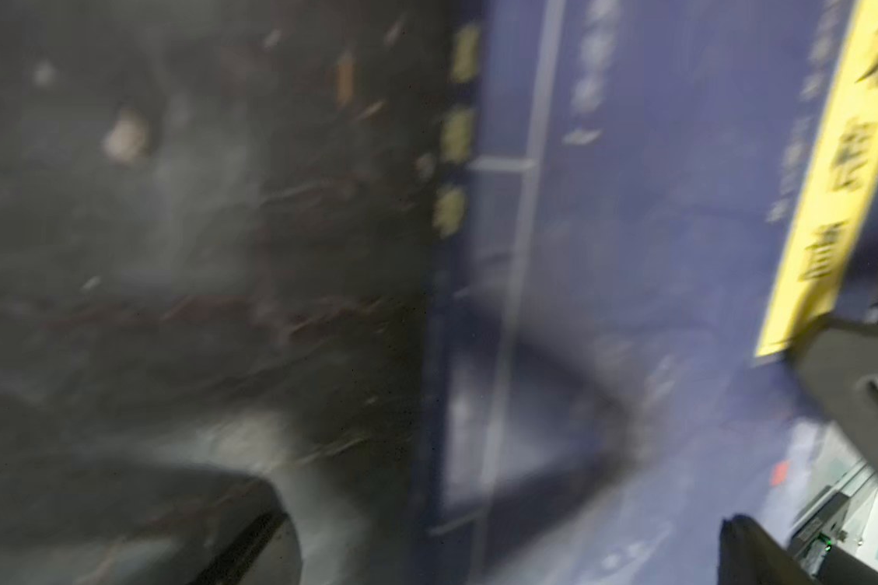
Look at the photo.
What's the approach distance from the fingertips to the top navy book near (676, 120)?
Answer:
Approx. 19 millimeters.
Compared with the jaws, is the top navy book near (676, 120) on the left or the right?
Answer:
Right.
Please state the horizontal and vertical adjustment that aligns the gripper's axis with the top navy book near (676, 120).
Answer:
27 millimeters to the right / 68 millimeters up.
